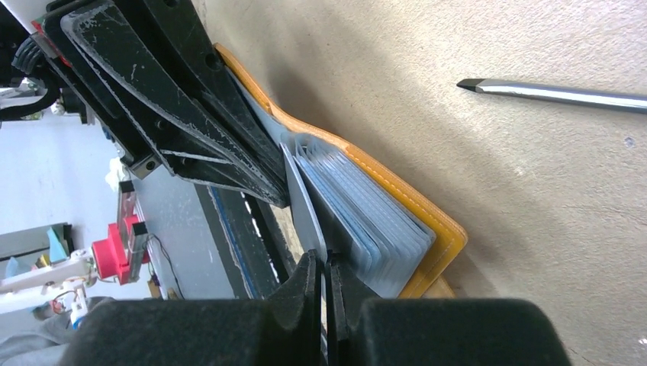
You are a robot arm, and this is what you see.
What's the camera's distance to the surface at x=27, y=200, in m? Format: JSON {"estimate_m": 2.30}
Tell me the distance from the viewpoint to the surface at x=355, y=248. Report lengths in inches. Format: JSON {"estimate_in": 5}
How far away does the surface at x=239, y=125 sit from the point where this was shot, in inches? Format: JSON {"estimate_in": 7}
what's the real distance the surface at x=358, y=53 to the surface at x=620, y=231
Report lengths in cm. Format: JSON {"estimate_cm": 14}
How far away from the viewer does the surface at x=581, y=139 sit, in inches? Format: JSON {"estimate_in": 4}
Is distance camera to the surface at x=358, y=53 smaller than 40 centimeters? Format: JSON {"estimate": true}
